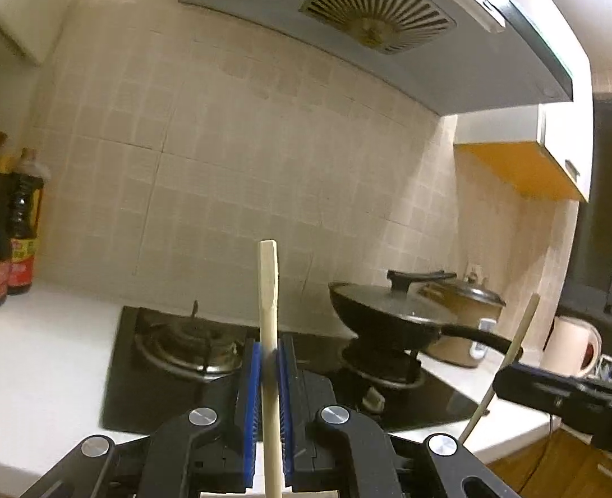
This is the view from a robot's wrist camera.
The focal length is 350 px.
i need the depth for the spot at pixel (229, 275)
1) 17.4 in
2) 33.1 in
2)
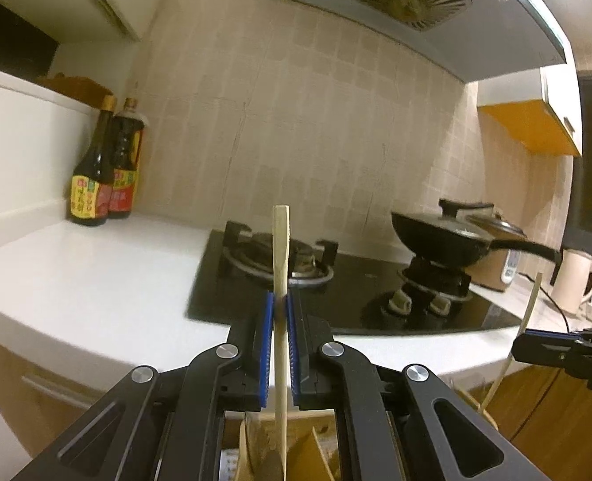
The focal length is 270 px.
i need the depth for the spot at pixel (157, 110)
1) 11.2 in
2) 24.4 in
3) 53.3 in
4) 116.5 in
2)
